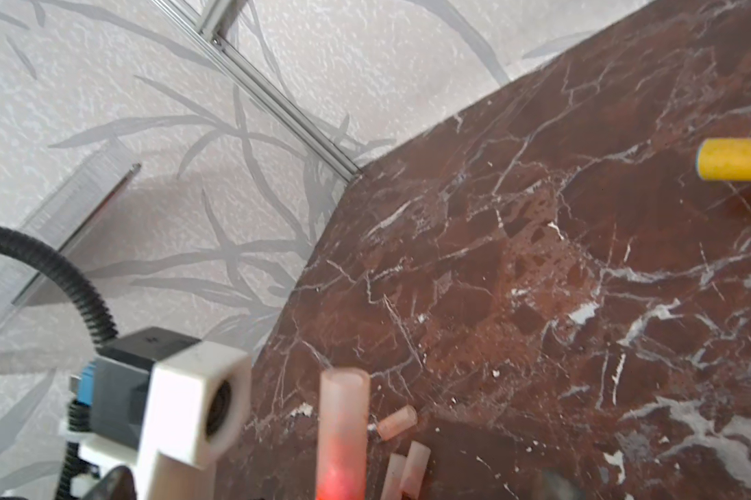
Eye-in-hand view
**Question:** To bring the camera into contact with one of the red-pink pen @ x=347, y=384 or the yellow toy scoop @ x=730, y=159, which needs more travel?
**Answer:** The yellow toy scoop

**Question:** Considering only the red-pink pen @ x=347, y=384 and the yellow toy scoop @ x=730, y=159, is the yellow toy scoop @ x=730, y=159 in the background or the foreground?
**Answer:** The background

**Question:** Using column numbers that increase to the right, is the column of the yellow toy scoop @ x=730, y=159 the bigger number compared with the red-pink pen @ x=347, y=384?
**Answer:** Yes

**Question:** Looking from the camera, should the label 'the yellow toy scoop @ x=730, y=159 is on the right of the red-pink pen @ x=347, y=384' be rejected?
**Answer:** No

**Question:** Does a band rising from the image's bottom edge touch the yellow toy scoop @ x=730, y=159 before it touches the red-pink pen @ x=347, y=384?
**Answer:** No

